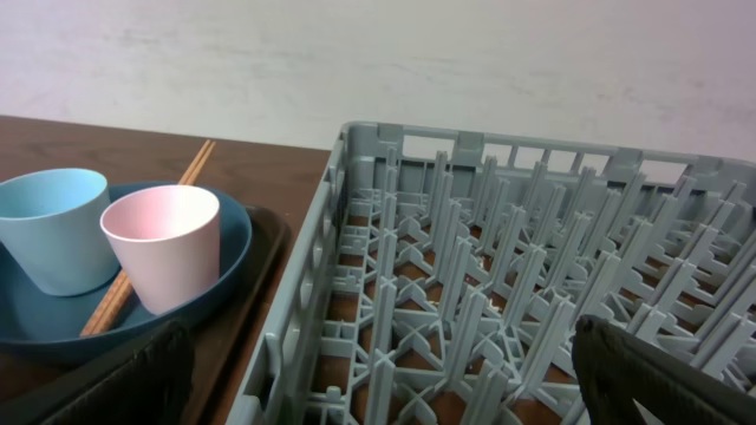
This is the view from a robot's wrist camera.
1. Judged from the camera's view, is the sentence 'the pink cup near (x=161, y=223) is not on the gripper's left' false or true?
false
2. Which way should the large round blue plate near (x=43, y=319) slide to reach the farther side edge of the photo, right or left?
right
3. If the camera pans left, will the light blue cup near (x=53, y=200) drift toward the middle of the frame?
yes
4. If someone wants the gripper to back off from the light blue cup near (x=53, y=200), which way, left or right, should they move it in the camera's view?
right
